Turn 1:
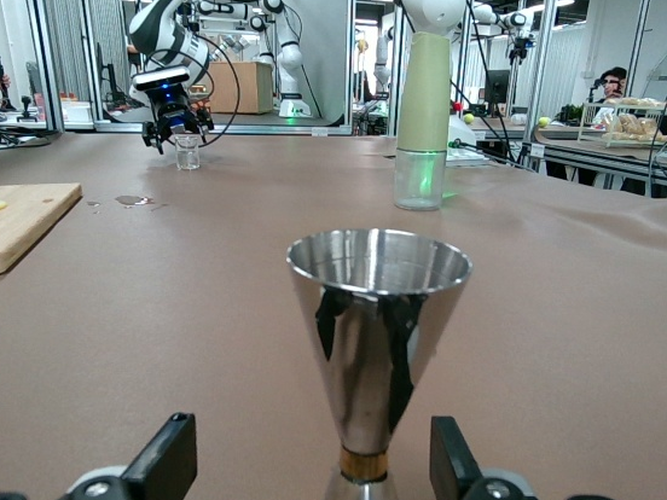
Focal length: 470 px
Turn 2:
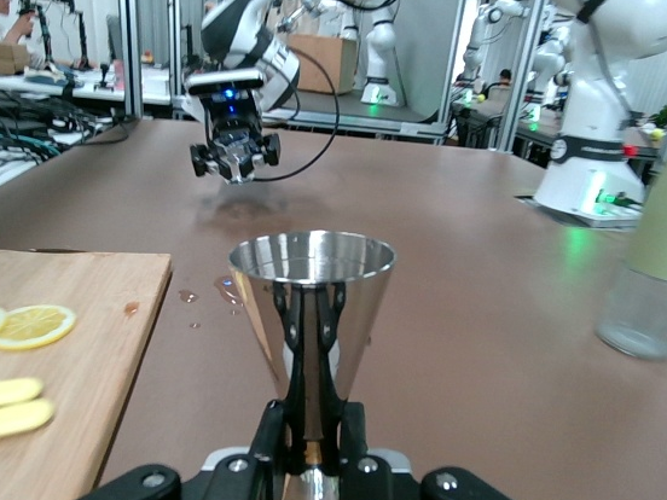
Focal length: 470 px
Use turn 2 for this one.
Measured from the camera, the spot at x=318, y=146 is 1.31 m away.
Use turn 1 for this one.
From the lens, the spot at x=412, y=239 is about 0.14 m away.
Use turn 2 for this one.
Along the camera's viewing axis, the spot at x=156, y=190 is 0.79 m out.
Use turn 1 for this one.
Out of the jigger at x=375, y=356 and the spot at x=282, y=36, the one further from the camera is the spot at x=282, y=36.
